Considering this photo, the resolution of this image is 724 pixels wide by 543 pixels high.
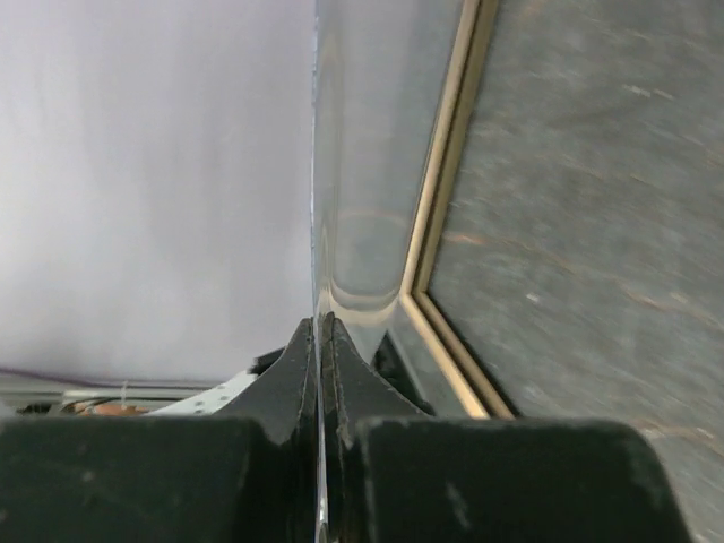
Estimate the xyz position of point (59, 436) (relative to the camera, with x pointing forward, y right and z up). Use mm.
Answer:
(32, -21, -11)

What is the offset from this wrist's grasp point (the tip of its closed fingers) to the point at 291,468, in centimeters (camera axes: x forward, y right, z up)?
(-10.3, 0.6, -0.2)

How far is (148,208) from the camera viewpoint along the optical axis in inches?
27.21

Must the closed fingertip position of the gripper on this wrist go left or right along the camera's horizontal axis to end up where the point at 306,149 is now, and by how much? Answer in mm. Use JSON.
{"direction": "left", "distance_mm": 68}

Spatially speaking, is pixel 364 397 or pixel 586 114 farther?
pixel 586 114

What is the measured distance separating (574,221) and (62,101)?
63.3 centimetres

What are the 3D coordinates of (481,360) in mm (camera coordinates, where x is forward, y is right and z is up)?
(379, 90, -68)

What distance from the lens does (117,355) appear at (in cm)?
79.3

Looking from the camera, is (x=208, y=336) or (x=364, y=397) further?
(x=208, y=336)

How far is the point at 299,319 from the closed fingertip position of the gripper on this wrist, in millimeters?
683

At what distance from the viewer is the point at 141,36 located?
0.593 m

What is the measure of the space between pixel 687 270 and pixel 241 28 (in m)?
0.578

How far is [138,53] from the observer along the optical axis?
600mm

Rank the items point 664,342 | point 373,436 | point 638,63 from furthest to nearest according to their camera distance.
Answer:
point 638,63 > point 664,342 > point 373,436

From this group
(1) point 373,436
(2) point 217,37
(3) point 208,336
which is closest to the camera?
(1) point 373,436

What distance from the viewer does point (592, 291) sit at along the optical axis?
27.3cm

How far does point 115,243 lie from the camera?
0.706 metres

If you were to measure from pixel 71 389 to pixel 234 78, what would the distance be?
0.578m

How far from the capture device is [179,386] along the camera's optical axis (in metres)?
0.835

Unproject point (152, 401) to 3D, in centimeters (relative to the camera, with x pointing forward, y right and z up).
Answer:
(80.8, -35.9, -22.1)

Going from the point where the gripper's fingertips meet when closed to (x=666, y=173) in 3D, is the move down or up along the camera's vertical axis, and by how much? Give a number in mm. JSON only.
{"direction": "up", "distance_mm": 62}

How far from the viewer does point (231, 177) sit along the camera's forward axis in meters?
0.693

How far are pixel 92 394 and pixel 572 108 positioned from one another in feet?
2.684

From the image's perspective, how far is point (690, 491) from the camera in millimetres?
211

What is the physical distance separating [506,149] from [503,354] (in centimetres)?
14.8

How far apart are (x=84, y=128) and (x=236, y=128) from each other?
203 mm
